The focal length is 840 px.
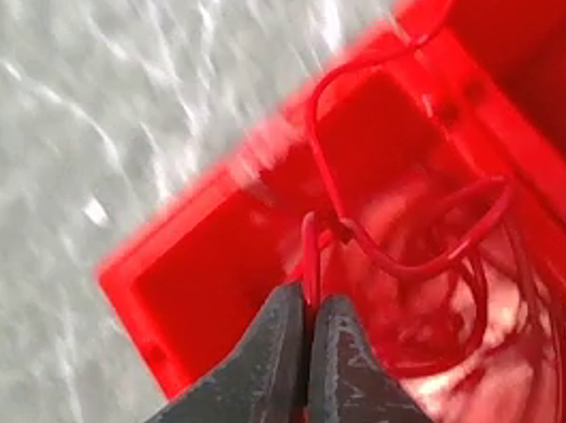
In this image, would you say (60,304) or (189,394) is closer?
(189,394)

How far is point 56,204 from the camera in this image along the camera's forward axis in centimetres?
37.3

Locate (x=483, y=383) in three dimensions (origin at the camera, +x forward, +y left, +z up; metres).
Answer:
(0.280, -0.068, -0.059)

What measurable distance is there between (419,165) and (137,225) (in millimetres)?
125

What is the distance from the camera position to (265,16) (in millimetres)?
345

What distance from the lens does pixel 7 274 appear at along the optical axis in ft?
1.241

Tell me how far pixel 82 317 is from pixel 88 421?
0.043m

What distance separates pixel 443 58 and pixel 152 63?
169mm

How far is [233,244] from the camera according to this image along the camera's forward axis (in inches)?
10.73

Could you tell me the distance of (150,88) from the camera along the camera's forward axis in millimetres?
362

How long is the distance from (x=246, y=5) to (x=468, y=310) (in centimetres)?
15.7

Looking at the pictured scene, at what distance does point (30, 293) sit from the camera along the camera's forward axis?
1.219 feet

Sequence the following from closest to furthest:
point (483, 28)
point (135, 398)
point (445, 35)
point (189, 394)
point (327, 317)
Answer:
point (189, 394)
point (327, 317)
point (445, 35)
point (483, 28)
point (135, 398)

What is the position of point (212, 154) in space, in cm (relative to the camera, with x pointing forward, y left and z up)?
(34.6, 2.8, 2.3)

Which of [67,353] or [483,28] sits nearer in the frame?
[483,28]

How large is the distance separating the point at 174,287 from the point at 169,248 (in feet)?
0.059

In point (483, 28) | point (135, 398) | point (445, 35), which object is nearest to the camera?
point (445, 35)

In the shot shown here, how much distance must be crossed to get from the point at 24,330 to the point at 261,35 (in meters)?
0.162

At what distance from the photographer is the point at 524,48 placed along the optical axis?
28.3 cm

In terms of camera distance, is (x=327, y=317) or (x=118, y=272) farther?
(x=118, y=272)

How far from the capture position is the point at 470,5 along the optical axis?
0.783 feet

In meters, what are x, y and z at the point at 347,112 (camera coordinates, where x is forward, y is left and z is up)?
(0.247, -0.019, 0.029)

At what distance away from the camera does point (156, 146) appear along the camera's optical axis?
35.7 cm
